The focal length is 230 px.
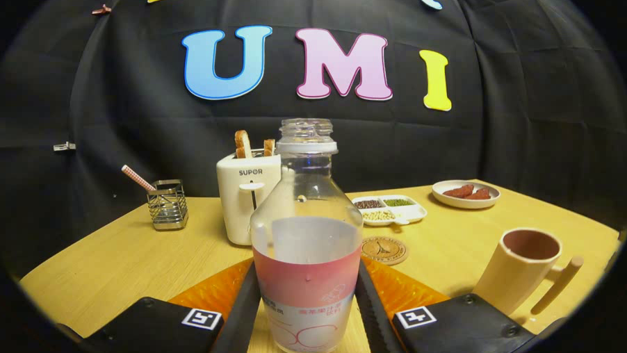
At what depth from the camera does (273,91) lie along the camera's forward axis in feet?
2.078

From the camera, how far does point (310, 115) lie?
2.204ft

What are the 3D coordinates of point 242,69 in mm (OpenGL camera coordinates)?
(-218, 370, -598)

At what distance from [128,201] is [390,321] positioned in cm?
83.5

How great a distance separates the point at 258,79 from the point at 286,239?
0.651 meters

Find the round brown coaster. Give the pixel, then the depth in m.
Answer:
[384,250], 0.332 m

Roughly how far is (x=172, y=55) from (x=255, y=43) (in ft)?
0.926

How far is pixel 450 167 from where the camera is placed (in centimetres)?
85.6

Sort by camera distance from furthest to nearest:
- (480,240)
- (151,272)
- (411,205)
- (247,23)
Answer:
(247,23), (411,205), (480,240), (151,272)

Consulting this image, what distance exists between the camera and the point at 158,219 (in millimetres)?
379

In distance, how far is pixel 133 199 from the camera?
589 mm

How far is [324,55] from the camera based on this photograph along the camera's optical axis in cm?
64.3

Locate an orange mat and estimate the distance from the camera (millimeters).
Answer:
(209,292), 95 millimeters

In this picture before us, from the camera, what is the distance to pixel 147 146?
0.570 meters

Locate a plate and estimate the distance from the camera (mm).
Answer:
(466, 192), 523 mm

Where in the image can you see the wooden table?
(126, 260)

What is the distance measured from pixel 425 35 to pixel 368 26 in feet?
0.970

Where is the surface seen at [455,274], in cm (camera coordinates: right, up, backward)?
(19.9, -16.2, -24.7)

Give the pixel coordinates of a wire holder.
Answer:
[167, 203]

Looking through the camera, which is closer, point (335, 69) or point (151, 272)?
point (151, 272)

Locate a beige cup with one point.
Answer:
(517, 268)

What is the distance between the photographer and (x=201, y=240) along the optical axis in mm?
372

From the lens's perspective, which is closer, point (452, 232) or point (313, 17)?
point (452, 232)
